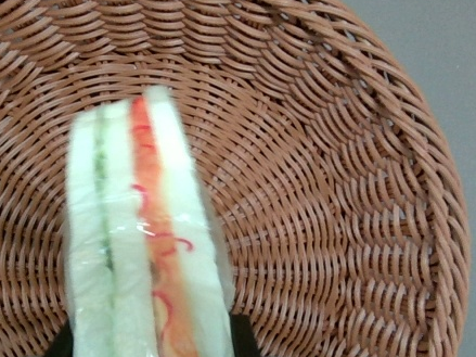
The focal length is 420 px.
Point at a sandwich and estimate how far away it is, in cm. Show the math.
Position in the image: (146, 293)
Edges: (65, 277), (227, 267)
Size in the image = sqrt((227 - 65)^2 + (277 - 267)^2) = 162 px
True size: about 5.5 cm
Distance from the camera = focal length * true size / size in the image = 420 * 5.5 / 162 = 14.3 cm
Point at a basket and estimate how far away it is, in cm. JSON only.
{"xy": [331, 182], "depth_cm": 22.4}
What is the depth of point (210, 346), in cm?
13.3
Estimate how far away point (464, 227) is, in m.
0.18
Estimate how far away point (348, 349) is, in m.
0.22
